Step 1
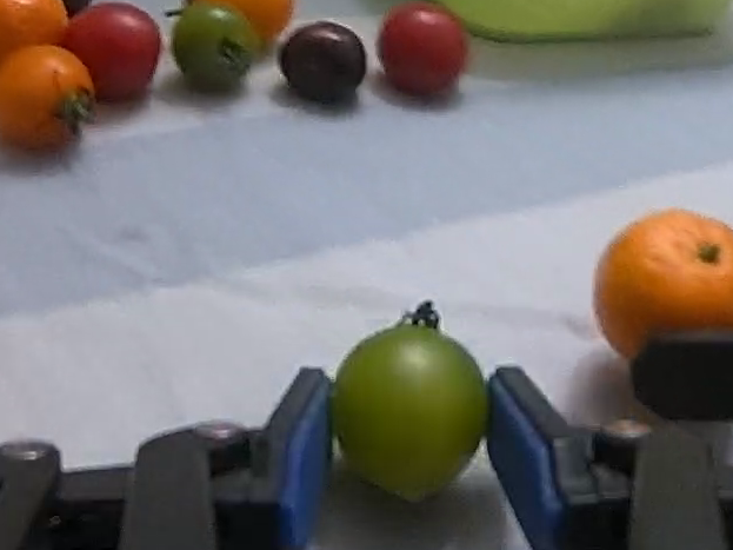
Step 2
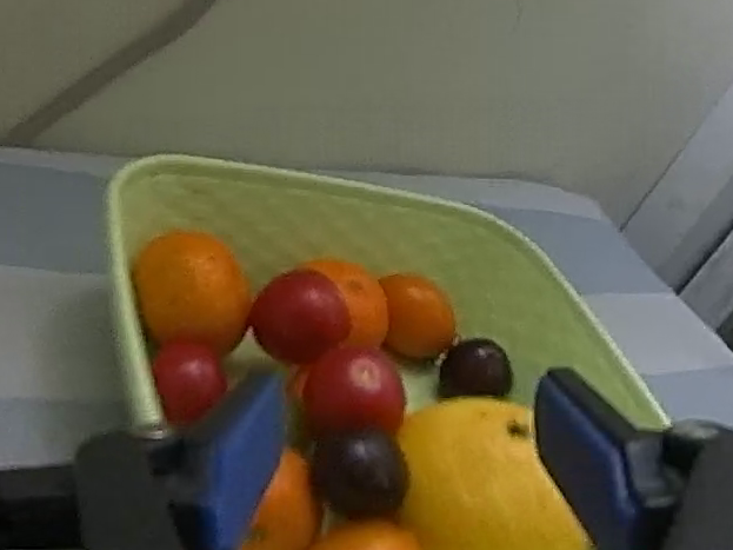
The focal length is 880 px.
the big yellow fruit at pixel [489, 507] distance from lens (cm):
20.9
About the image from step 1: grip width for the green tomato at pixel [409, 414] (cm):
2.9
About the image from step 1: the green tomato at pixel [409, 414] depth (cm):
13.8
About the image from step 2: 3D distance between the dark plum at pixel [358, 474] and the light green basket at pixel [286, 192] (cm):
11.9
